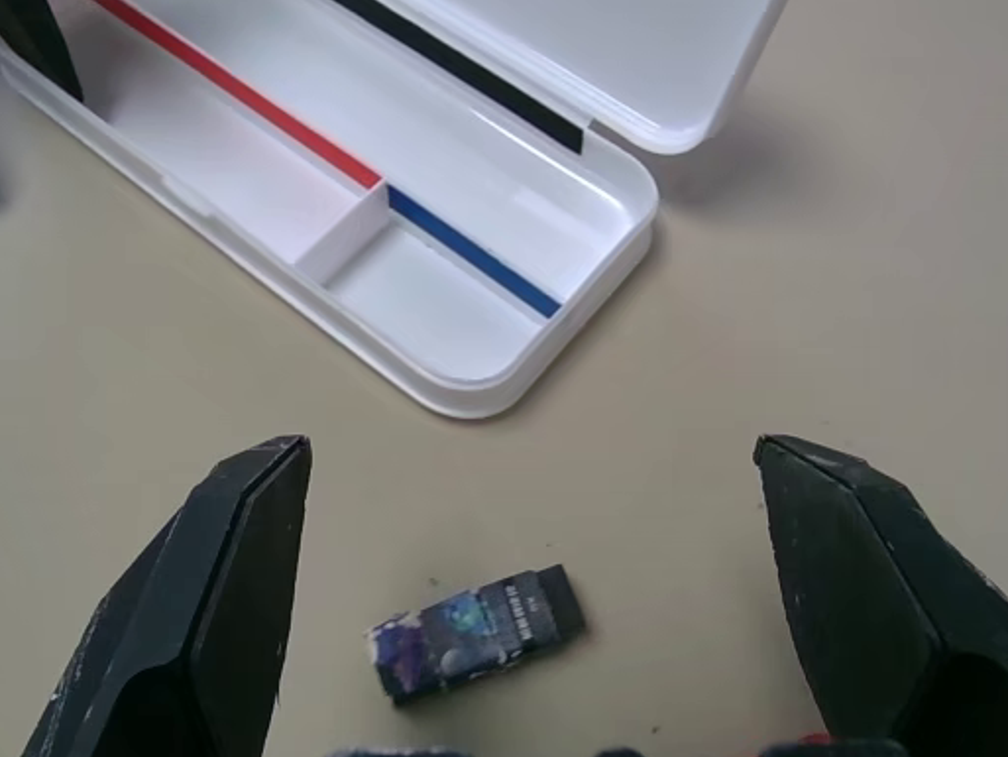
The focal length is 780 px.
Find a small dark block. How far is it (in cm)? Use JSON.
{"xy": [474, 634], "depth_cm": 16.0}
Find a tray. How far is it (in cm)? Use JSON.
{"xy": [443, 282], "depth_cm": 20.0}
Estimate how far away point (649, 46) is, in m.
0.188
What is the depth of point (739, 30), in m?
0.173
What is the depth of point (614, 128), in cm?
20.1
